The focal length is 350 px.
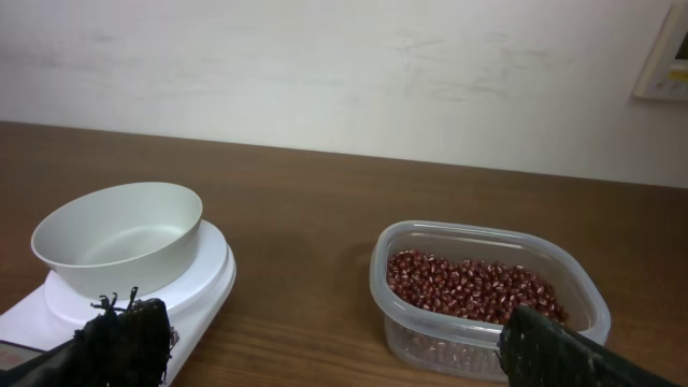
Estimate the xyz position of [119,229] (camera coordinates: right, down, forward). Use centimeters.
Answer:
(-20.8, 3.4, 32.6)

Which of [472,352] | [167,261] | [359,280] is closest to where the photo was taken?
[472,352]

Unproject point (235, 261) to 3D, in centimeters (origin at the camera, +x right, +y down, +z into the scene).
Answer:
(-11.1, 7.3, 36.9)

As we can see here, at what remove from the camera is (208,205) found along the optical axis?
0.463 metres

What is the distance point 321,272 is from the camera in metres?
0.361

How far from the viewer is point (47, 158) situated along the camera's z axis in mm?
566

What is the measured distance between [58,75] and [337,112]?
53.4cm

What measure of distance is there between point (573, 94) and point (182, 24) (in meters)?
0.634

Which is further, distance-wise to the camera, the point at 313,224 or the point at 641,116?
the point at 641,116

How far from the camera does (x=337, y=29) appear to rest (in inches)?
21.32

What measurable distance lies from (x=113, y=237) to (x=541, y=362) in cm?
35.5

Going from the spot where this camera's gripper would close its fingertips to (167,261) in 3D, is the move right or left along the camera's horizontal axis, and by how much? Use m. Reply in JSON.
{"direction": "left", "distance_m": 0.132}

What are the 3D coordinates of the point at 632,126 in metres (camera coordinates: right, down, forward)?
(0.455, -0.104, 0.539)

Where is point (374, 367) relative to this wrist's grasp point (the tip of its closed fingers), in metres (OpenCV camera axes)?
(0.026, 0.100, 0.175)

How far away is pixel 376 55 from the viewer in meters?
0.550

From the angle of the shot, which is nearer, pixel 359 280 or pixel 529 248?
pixel 529 248

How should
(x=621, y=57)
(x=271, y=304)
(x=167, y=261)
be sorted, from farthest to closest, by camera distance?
(x=621, y=57) → (x=271, y=304) → (x=167, y=261)

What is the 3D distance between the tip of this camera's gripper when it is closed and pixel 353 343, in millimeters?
214

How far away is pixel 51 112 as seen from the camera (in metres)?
0.689

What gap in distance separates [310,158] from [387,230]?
1.106ft

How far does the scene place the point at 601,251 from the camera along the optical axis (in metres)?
0.413

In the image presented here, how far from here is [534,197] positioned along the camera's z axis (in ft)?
1.714

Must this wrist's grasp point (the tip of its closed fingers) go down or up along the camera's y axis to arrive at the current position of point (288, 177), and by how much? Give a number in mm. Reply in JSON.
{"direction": "up", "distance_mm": 58}

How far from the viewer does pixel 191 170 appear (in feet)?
1.815

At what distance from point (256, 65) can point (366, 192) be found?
0.953ft

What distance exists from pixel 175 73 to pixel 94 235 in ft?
1.311

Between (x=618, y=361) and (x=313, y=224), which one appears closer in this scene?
(x=618, y=361)
